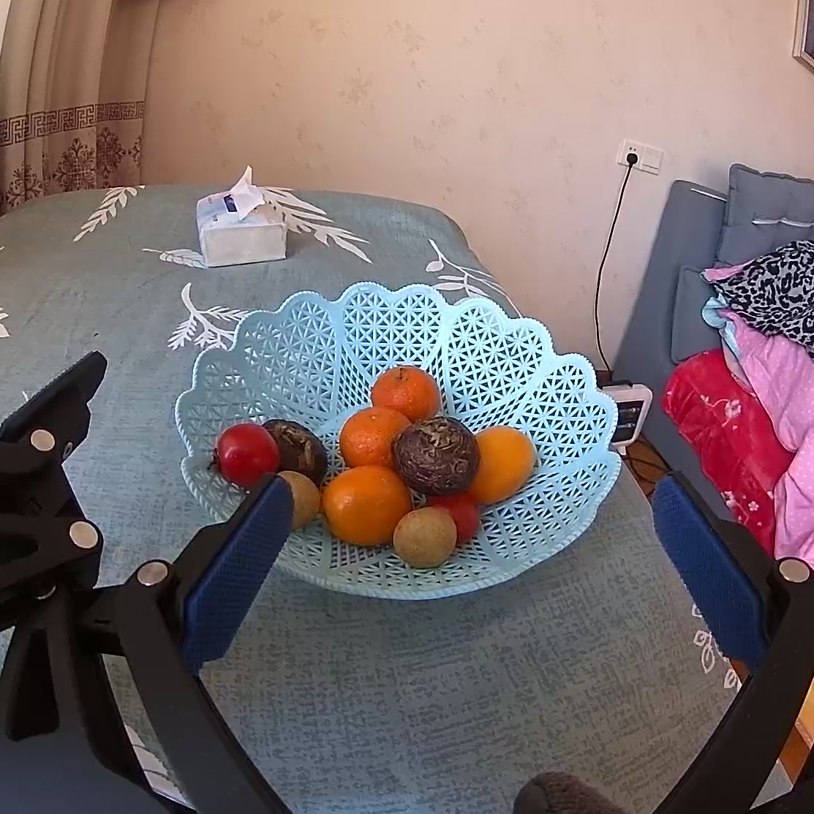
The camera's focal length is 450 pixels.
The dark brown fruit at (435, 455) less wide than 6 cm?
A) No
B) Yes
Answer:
B
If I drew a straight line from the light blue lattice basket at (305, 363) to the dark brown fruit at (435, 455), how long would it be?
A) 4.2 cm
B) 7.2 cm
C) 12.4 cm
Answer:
C
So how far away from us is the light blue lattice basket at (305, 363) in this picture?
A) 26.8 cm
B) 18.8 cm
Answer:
A
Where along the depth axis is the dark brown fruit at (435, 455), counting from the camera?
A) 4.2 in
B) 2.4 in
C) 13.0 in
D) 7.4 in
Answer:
D
